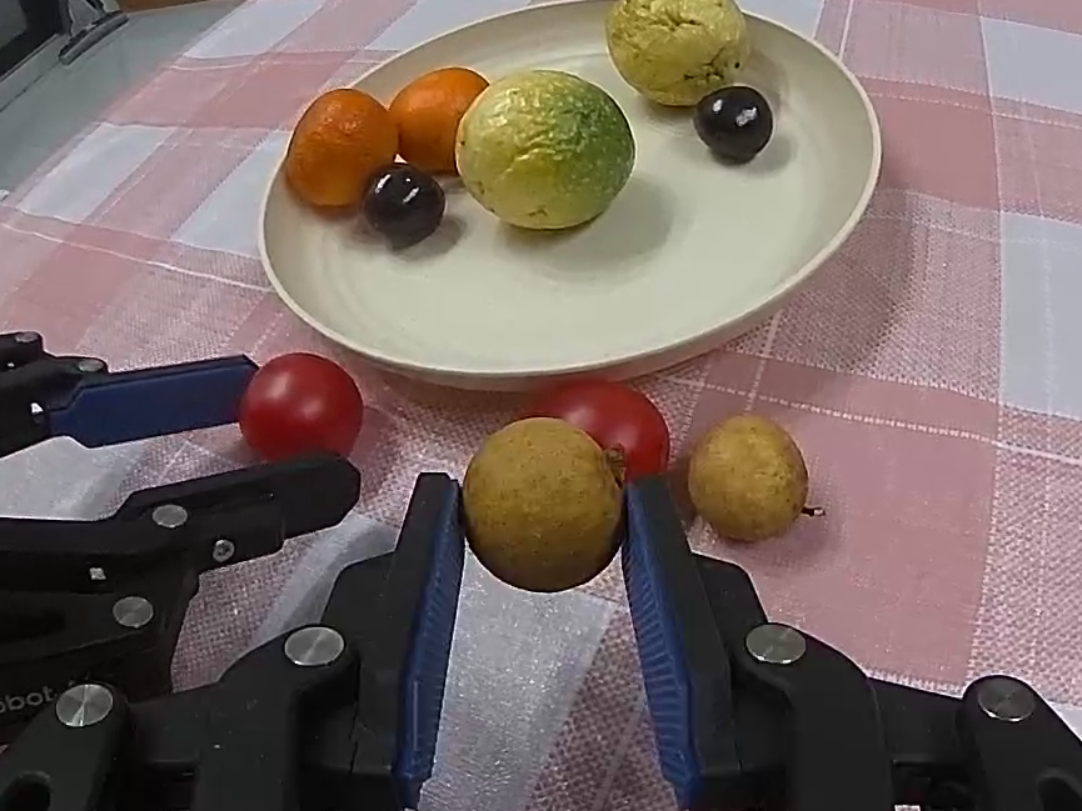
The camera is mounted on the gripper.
how wide the orange at pixel column 347, row 135 is, in cm? -> Roughly 4.4 cm.
Give me the depth of the wrinkled yellow-green fruit at pixel column 673, row 28. Report lengths in cm. -> 26.2 cm, roughly.
